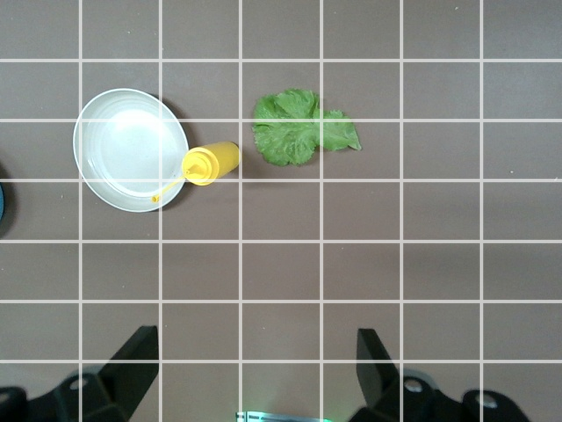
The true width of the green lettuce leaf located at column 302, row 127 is 144 millimetres.
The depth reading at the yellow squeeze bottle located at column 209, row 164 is 412 millimetres.
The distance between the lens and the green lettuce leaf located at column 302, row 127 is 517 millimetres.
